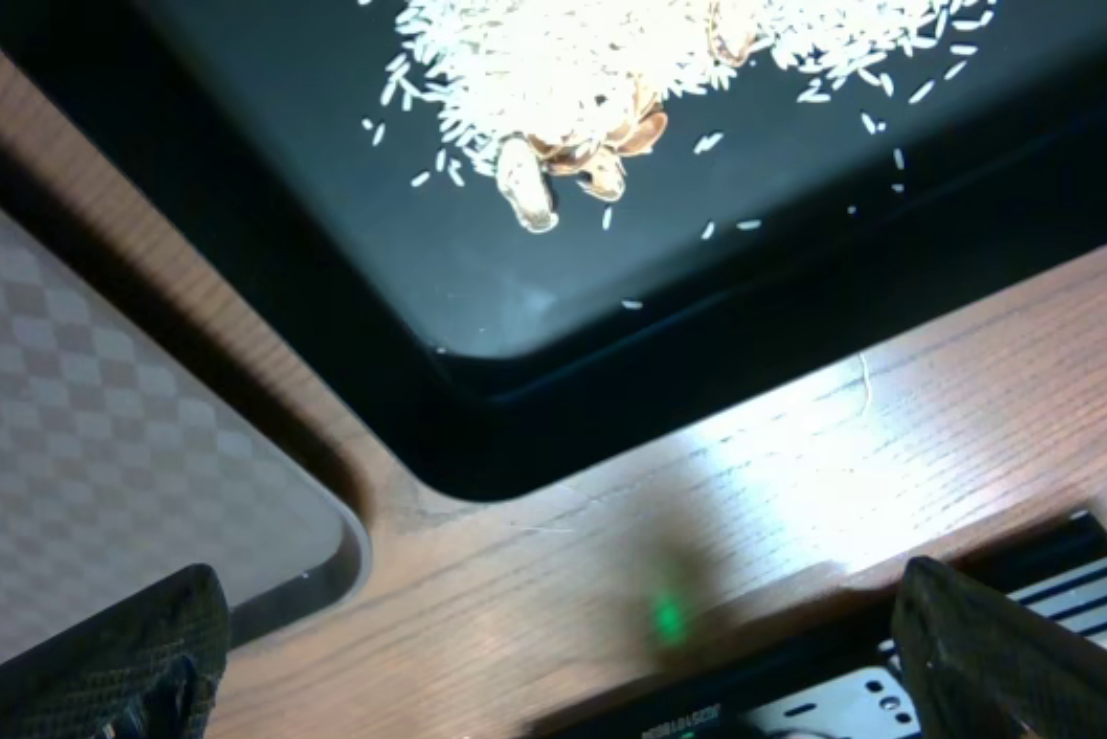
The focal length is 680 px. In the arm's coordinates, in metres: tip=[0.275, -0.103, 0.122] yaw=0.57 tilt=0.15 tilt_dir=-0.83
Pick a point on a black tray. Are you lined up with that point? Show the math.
Black tray: at (220, 91)
Spot straight below the gripper: (537, 251)
Offset right in the image ≈ -0.083 m
Offset up in the image ≈ 0.046 m
Image right, in the arm's axes = (cos(yaw), sin(yaw)) = (cos(0.57), sin(0.57)) = (0.842, 0.540)
Image up, in the arm's axes = (-sin(yaw), cos(yaw)) = (-0.540, 0.842)
Move = offset right · image right + offset up · image up = -0.083 · (0.842, 0.540) + 0.046 · (-0.540, 0.842) = (-0.095, -0.006) m
New position = tip + move = (0.275, -0.103) + (-0.095, -0.006) = (0.180, -0.109) m
Distance to move = √((-0.095)² + (-0.006)²) = 0.095 m
Lined up (within 0.02 m)? 0.095 ≥ 0.02, so no
